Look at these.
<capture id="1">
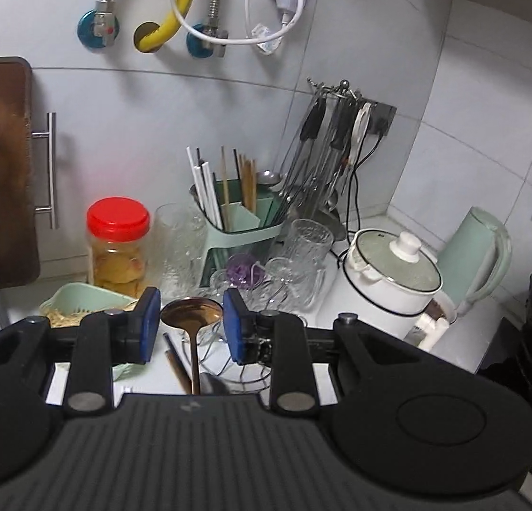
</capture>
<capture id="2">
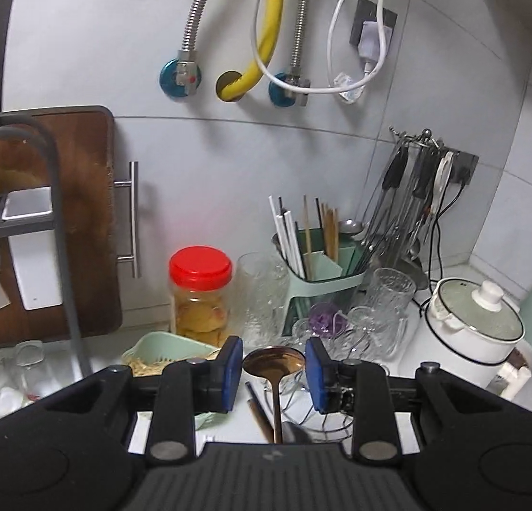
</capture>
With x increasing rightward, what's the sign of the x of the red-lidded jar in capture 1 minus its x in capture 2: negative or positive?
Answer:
Negative.
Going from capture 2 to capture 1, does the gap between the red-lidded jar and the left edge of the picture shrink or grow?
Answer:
Shrink.
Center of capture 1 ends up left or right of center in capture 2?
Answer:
Right.
